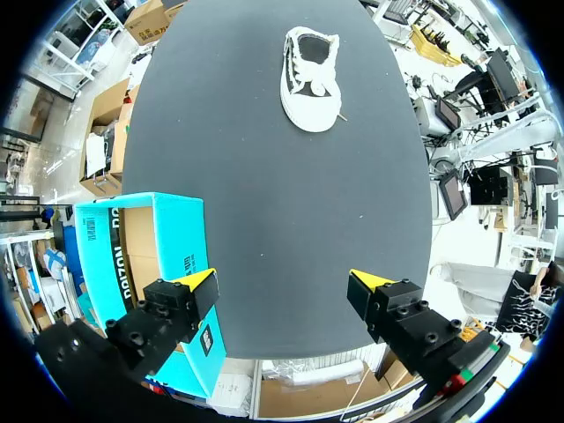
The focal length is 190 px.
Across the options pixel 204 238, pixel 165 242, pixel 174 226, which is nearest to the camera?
pixel 165 242

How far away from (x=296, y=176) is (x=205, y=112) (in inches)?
8.59

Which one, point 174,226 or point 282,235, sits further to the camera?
point 282,235

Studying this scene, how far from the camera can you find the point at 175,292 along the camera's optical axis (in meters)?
0.067

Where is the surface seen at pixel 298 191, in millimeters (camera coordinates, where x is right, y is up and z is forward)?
(25, 25, 314)

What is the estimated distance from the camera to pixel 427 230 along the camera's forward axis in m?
0.325

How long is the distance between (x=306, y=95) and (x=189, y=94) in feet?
0.801

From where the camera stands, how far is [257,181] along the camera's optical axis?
12.27 inches

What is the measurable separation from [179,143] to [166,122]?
6.8 centimetres

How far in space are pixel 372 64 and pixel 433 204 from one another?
0.895 m

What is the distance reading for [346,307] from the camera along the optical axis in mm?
320

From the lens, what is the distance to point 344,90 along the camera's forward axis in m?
0.316

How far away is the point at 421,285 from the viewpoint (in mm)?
325

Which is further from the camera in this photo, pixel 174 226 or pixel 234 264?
pixel 234 264

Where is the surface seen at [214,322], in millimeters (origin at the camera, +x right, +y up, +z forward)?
(-132, -220, 288)

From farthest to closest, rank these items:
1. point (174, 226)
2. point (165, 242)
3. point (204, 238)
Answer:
1. point (204, 238)
2. point (174, 226)
3. point (165, 242)

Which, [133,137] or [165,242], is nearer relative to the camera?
[165,242]

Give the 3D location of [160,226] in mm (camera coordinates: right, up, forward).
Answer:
(-136, -22, 173)

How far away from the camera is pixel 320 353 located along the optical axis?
31.9 cm

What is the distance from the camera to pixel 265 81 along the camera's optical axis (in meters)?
0.310

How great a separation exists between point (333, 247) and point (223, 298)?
0.747 feet

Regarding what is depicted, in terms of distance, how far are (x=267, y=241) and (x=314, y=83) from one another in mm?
277

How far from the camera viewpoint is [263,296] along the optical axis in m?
0.314
